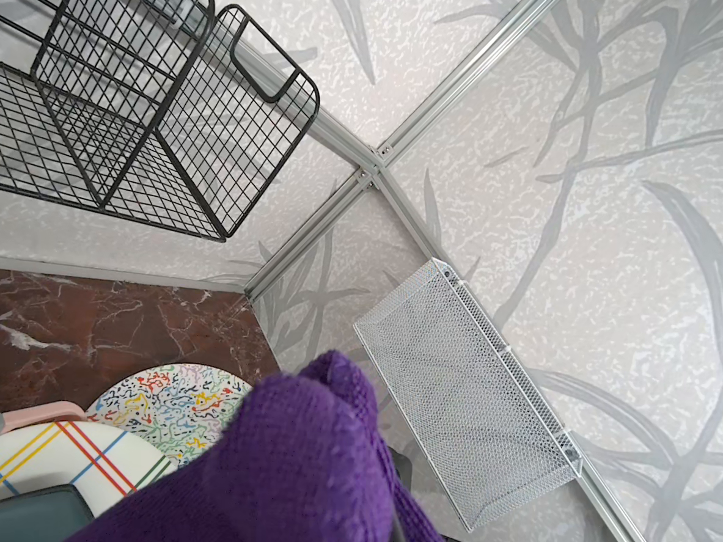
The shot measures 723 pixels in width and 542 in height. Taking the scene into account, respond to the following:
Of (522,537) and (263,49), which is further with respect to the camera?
(522,537)

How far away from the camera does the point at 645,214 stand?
63.3 centimetres

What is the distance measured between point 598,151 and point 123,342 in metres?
0.769

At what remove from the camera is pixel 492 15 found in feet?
2.327

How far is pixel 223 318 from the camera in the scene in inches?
30.57

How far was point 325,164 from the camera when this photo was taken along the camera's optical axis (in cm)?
76.6

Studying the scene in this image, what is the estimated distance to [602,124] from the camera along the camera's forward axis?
0.671 meters

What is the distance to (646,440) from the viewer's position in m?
0.599

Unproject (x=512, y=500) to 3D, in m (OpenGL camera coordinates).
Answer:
(0.230, -0.329, -0.627)

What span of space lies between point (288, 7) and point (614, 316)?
608 millimetres

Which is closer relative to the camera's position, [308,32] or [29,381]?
[29,381]

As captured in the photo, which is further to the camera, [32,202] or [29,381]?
[32,202]

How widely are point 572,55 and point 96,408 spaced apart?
856mm

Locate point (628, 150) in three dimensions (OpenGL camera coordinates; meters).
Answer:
(0.406, 0.171, -0.652)

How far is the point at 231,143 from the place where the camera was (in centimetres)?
61.0

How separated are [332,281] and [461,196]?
301mm

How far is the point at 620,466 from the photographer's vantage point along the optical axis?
609mm
